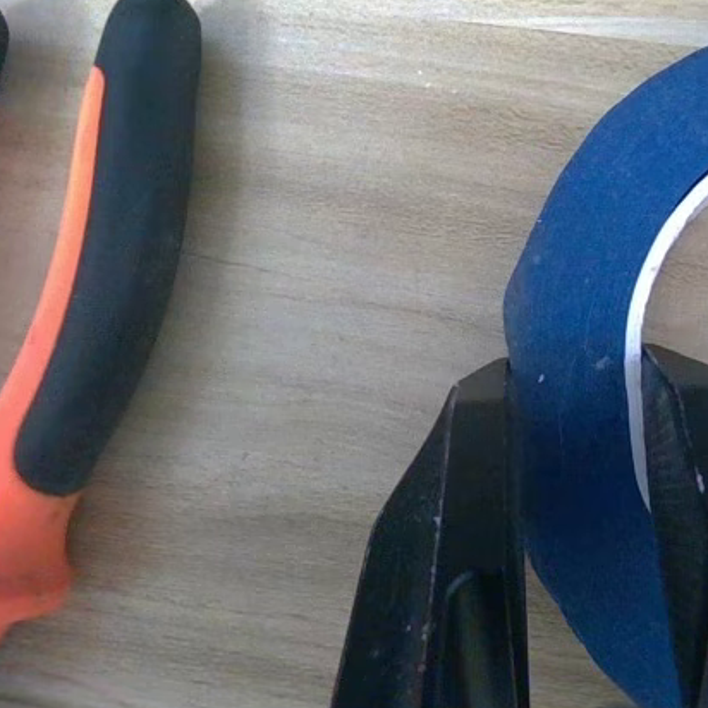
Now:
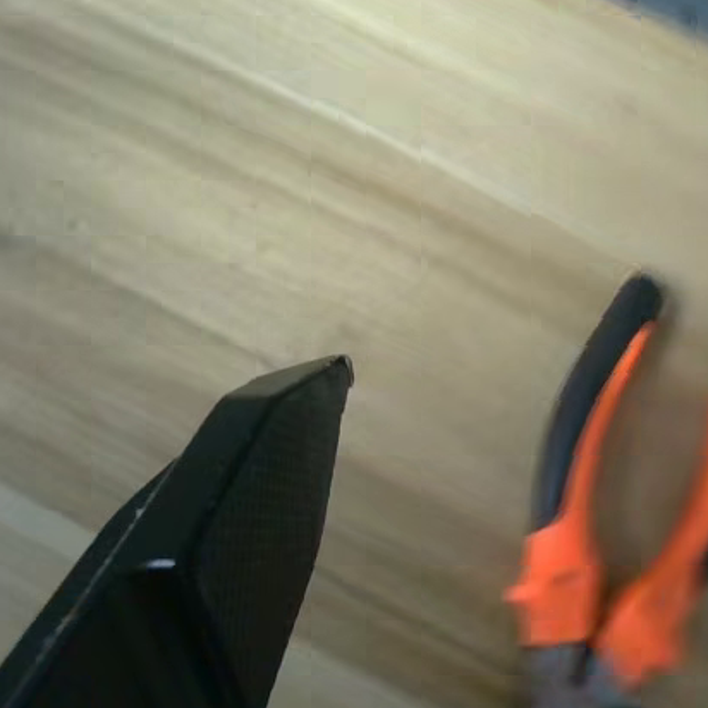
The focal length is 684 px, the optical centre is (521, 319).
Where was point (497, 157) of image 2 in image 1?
out of view
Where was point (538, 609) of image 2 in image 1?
out of view
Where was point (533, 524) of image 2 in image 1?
out of view
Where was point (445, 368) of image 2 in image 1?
out of view
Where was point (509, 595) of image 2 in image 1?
out of view
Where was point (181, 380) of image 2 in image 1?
out of view
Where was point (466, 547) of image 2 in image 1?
out of view
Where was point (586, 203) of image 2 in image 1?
out of view
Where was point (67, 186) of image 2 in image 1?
out of view
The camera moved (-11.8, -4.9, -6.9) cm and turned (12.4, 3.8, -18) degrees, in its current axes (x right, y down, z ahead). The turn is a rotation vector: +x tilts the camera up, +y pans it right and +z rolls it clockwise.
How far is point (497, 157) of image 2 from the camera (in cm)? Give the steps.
Same point in image 1: out of view, so can't triangulate
Depth by eye ≈ 21.3 cm
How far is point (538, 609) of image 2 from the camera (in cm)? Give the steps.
Same point in image 1: out of view, so can't triangulate
Depth by eye ≈ 15.1 cm
